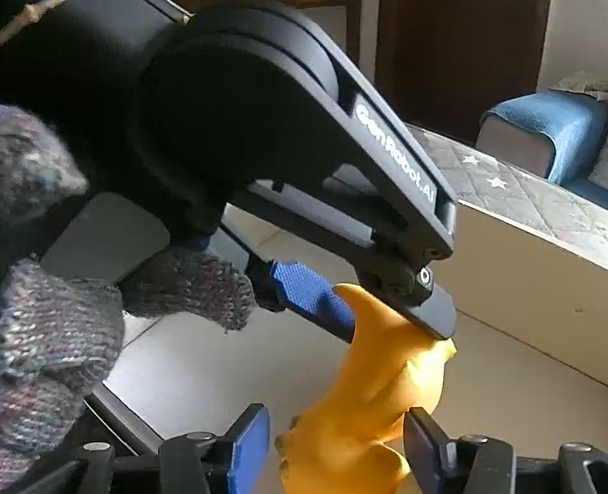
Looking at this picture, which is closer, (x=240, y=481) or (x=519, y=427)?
(x=240, y=481)

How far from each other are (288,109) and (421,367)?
10.8cm

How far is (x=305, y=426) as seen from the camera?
0.517 feet

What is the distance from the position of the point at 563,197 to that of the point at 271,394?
1.162 ft

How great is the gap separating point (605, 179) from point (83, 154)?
4.723ft

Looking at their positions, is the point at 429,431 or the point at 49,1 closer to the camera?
the point at 49,1

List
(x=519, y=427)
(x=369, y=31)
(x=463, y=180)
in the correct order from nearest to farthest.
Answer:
(x=519, y=427) < (x=463, y=180) < (x=369, y=31)

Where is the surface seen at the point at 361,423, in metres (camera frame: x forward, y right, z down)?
(0.152, 0.019, 0.060)

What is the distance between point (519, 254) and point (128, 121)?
8.04 inches

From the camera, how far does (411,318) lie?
0.531 feet

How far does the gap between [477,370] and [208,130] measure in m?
0.190

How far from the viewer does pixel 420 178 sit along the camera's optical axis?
0.118m

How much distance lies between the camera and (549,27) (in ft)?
5.090

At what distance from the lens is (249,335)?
0.819ft

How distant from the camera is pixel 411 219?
11.9 centimetres

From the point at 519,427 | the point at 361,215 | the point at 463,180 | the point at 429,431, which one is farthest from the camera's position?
the point at 463,180

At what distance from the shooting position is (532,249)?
0.225 metres

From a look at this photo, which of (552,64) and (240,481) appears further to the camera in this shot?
(552,64)

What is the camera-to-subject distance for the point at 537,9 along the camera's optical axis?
156.8 centimetres

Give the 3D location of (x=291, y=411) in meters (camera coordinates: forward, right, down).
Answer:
(0.210, -0.007, 0.076)

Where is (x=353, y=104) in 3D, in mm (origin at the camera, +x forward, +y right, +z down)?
(100, 10, -31)

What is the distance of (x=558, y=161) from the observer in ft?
3.401

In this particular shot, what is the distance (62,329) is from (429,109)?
7.959 feet
